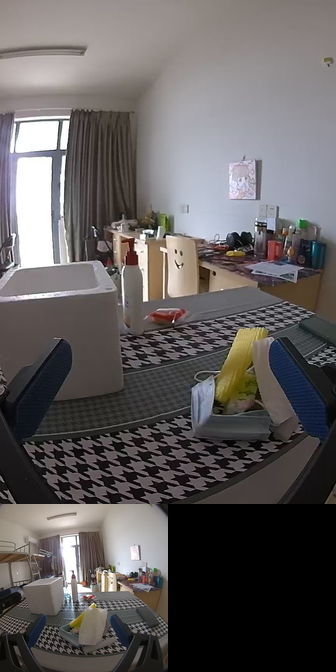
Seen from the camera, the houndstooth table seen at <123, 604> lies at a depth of 0.43 m.
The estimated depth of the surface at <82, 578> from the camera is 3.94 m.
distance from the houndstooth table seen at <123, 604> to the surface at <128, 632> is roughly 0.42 m
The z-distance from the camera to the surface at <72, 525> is 2.99 m.
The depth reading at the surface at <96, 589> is 2.76 m.
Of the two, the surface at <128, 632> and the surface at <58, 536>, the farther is the surface at <58, 536>.
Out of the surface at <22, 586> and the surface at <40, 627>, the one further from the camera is the surface at <22, 586>.
